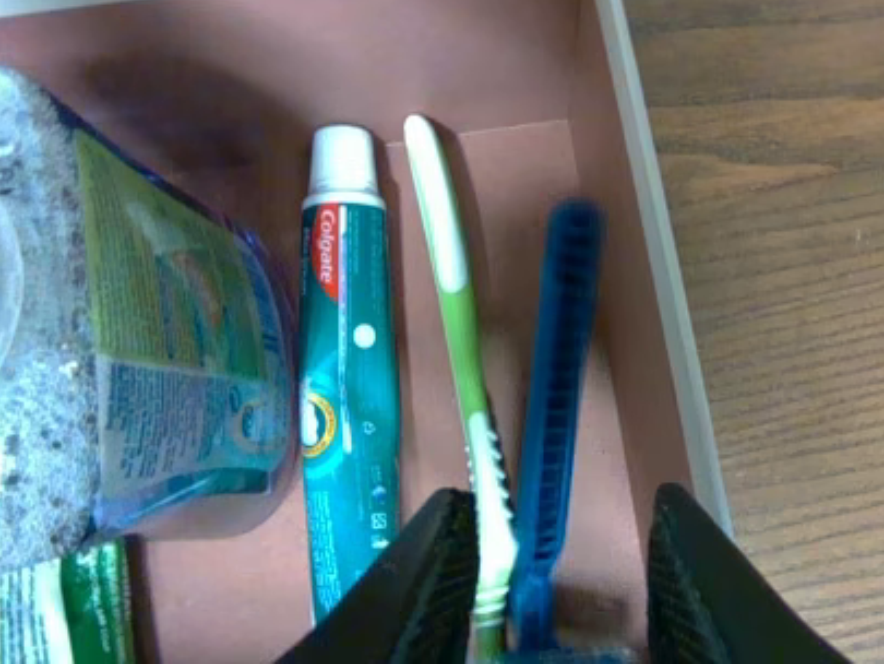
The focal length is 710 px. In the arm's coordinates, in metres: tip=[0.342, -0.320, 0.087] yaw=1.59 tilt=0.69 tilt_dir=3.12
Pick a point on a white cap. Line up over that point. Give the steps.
White cap: at (343, 160)
Where the gripper would land: (527, 487)
Error right in the image ≈ -0.050 m
Error up in the image ≈ 0.083 m
Image right, in the arm's axes = (cos(yaw), sin(yaw)) = (cos(1.59), sin(1.59)) = (-0.019, 1.000)
Image up, in the arm's axes = (-sin(yaw), cos(yaw)) = (-1.000, -0.019)
Move = error right × image right + error up × image up = -0.050 × (-0.019, 1.000) + 0.083 × (-1.000, -0.019) = (-0.082, -0.052) m
New position = tip + move = (0.342, -0.320) + (-0.082, -0.052) = (0.260, -0.372) m
Length of the move = √((-0.082)² + (-0.052)²) = 0.097 m
Lined up to begin with (within 0.02 m)? 0.097 ≥ 0.02, so no
